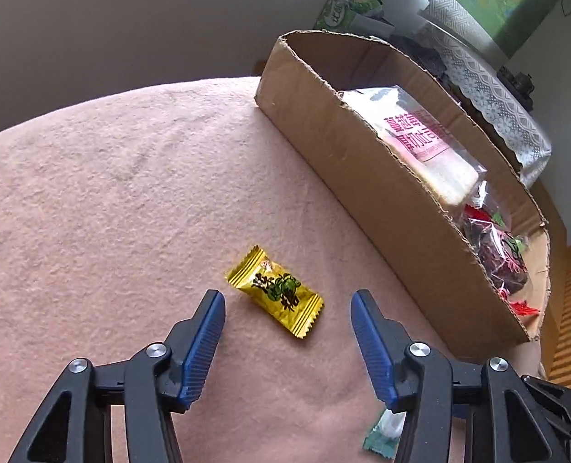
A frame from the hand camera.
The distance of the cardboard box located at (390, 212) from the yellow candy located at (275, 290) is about 77 mm.
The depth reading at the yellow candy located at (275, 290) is 133 mm.
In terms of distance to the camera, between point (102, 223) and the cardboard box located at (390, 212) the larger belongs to the cardboard box located at (390, 212).
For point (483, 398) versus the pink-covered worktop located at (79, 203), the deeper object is the pink-covered worktop located at (79, 203).
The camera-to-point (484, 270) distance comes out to 114 mm.
